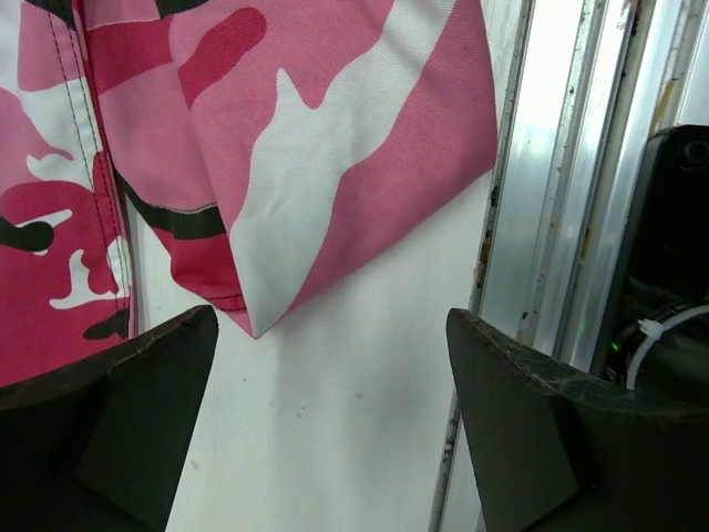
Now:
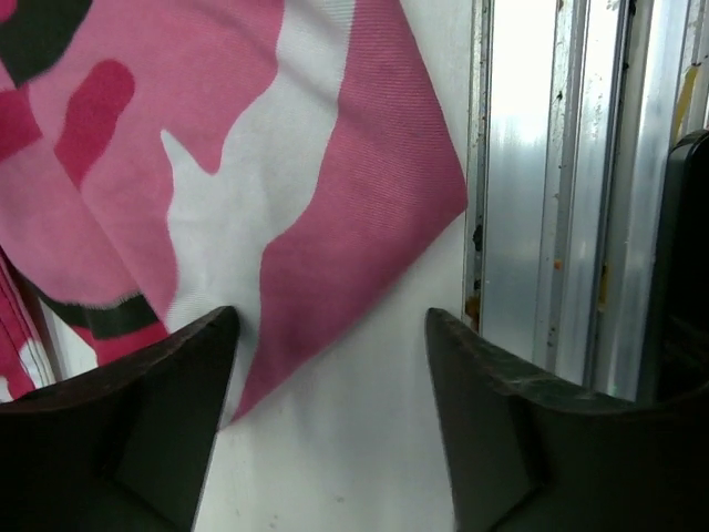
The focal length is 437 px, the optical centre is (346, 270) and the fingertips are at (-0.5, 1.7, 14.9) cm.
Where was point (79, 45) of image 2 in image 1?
out of view
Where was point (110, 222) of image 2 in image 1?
[207, 139]
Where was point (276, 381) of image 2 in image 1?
[321, 288]
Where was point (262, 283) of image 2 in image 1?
[335, 203]
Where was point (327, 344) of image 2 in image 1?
[369, 262]
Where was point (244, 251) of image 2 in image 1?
[327, 173]
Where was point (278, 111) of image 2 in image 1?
[374, 68]
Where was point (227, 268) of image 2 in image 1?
[309, 188]
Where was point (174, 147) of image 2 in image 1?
[285, 84]
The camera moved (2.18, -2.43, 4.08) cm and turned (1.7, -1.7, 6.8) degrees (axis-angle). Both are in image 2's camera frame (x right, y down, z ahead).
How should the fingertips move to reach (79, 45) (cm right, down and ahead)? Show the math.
Same point in image 1: out of view, so can't triangulate
Depth by eye ≈ 13.8 cm
Right of the camera ≈ -8.6 cm
Down from the camera ≈ -7.2 cm
From the fingertips = (right, down, depth) - fingertips = (-8.6, -7.2, 13.8) - (-0.5, 1.7, 14.9) = (-8.1, -8.9, -1.1) cm
Between the fingers? no
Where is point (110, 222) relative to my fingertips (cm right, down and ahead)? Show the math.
Same point in image 1: (207, 139)
Lens distortion: small
With the camera's turn undone = (207, 139) rotated by (-1.7, 1.7, -6.8) degrees = (209, 170)
Parallax in x = 209 - 110 = 99 px
Pixels from centre = 209 - 346 = -137 px
Depth = (focal length · move right - pixels from centre · move ahead) / parallax = (437 · 2.18 - (-137) · 4.08) / 99 = (952.66 - (-558.96)) / 99 = 1511.62 / 99 = 15.3 cm
Right of the camera = (x - centre x) · depth / focal length = (110 - 346) · 15.3 / 437 = -8.3 cm
Down from the camera = (y - centre y) · depth / focal length = (222 - 270) · 15.3 / 437 = -1.7 cm
From the fingertips = (right, down, depth) - fingertips = (-8.3, -1.7, 15.3) - (-0.5, 1.7, 14.9) = (-7.8, -3.4, 0.4) cm
Between the fingers? no
